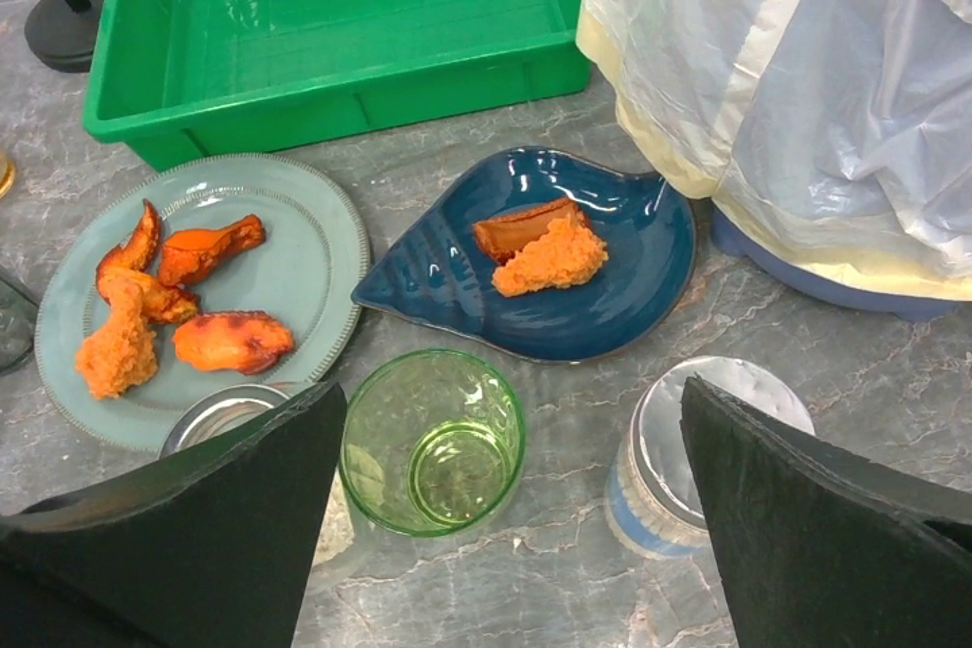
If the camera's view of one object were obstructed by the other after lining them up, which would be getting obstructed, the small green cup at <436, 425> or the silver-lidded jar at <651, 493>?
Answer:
The small green cup.
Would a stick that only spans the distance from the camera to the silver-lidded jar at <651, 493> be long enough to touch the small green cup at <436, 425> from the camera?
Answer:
No.
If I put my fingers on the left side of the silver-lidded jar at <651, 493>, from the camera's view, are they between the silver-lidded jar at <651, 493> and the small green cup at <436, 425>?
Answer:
Yes.
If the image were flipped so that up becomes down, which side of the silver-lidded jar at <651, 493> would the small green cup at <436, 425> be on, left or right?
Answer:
Left.
